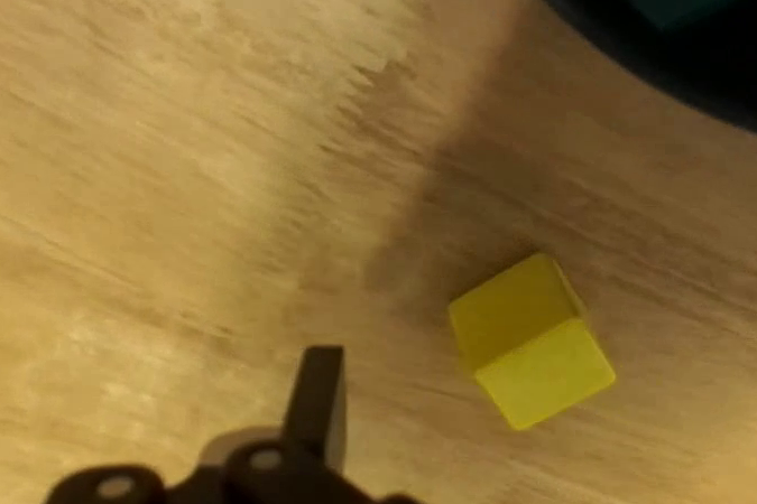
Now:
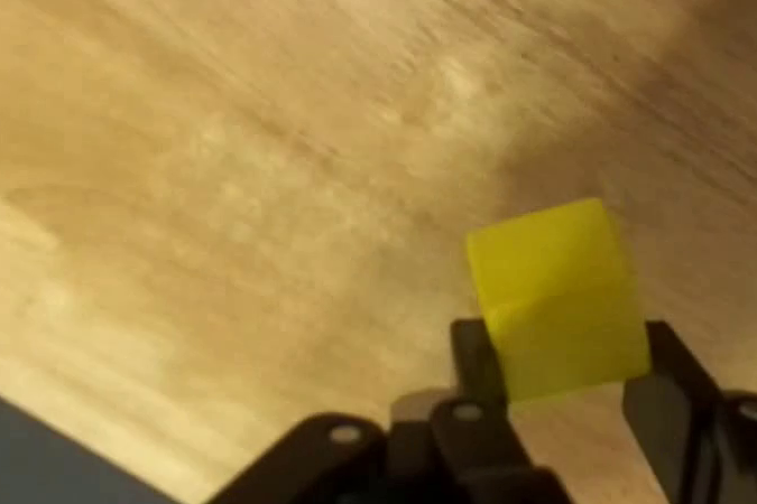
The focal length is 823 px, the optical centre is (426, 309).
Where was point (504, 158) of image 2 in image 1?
[425, 309]
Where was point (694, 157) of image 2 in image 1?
[640, 279]
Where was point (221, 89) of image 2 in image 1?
[79, 282]
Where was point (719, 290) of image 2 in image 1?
[689, 412]
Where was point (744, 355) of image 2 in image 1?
[726, 473]
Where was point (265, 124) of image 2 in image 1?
[140, 313]
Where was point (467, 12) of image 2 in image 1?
[355, 161]
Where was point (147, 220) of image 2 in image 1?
[21, 434]
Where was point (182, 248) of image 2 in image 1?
[68, 458]
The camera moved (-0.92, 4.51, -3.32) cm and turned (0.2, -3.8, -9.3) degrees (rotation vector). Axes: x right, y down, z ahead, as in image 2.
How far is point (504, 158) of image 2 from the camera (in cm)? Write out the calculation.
Same point in image 1: (425, 309)
Lens distortion: small
Corrected for the turn = (425, 309) rotated by (-0.2, 3.8, 9.3) degrees = (479, 316)
Parallax in y = 316 - 158 = 158 px
Pixels from centre = 316 - 309 = 7 px
Depth = (focal length · move down - pixels from centre · move ahead) / parallax = (823 · 4.51 - 7 · (-3.32)) / 158 = (3711.73 - (-23.24)) / 158 = 3734.97 / 158 = 23.6 cm
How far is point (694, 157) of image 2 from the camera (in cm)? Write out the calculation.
Same point in image 1: (640, 279)
Lens distortion: small
Corrected for the turn = (640, 279) rotated by (-0.2, 3.8, 9.3) degrees = (701, 321)
Parallax in y = 321 - 157 = 164 px
Pixels from centre = 321 - 309 = 12 px
Depth = (focal length · move down - pixels from centre · move ahead) / parallax = (823 · 4.51 - 12 · (-3.32)) / 164 = (3711.73 - (-39.84)) / 164 = 3751.57 / 164 = 22.9 cm
